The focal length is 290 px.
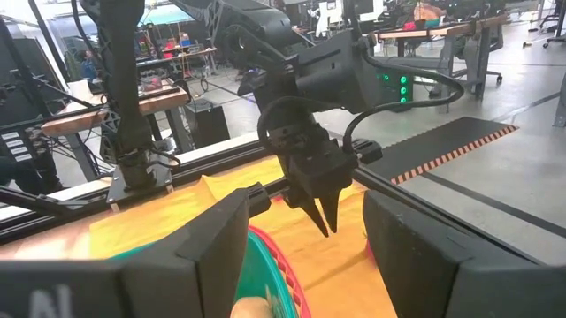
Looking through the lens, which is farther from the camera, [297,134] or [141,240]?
[141,240]

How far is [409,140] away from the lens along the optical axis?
2.435 m

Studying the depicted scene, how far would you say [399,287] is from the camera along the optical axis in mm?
83

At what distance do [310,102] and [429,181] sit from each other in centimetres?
182.0

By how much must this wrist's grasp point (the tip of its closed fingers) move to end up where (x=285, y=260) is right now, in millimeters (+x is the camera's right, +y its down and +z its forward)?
(-8, 71, 140)

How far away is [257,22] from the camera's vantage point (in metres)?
0.294

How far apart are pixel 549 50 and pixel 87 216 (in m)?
5.977

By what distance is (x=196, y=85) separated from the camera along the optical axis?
4.460 m

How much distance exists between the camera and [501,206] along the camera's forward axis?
1.544 metres

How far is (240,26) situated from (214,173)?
39.0 cm

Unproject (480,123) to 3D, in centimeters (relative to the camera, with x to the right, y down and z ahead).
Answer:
(173.7, -29.2, 251.1)

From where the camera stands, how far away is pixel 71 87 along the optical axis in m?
2.147

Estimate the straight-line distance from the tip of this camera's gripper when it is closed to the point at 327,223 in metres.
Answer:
0.274

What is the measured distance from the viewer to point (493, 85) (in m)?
3.405

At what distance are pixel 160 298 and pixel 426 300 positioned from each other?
0.062 metres

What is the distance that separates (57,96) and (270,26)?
190.9 centimetres

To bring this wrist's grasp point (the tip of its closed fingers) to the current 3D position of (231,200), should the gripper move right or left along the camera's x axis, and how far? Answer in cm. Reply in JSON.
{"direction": "left", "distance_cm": 2.6}

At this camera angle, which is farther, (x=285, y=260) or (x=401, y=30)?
(x=401, y=30)

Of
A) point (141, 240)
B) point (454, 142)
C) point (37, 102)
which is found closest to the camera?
point (141, 240)

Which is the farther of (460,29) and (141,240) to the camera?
(460,29)

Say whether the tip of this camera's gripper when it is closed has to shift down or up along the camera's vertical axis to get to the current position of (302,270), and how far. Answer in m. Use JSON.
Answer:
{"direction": "down", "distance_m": 0.120}

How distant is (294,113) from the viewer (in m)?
0.318

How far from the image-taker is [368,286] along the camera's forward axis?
12.32 inches

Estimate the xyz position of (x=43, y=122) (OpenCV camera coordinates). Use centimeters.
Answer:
(-126.8, -18.2, 152.6)

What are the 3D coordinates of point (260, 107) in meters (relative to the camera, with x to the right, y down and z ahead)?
(-0.025, -0.056, 0.331)

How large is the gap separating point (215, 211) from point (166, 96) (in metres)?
1.610

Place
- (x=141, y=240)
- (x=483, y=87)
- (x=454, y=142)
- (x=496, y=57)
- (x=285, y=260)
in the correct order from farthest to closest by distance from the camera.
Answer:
(x=496, y=57)
(x=483, y=87)
(x=454, y=142)
(x=141, y=240)
(x=285, y=260)
